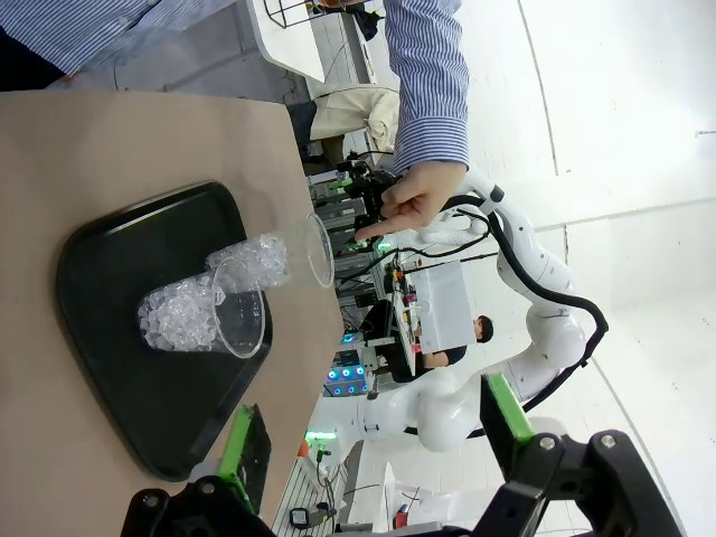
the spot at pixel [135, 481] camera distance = 12.0in
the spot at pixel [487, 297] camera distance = 170.3in
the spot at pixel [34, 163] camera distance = 9.3in
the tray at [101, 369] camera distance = 11.6in
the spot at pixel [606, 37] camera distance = 113.1in
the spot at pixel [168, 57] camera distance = 65.8in
